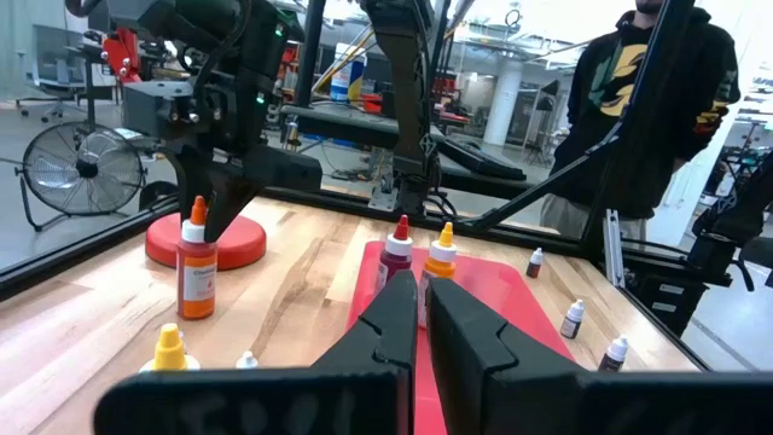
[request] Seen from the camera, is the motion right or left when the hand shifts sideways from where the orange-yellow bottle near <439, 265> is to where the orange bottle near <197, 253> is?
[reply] Left.
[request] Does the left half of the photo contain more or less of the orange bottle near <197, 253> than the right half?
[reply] More.
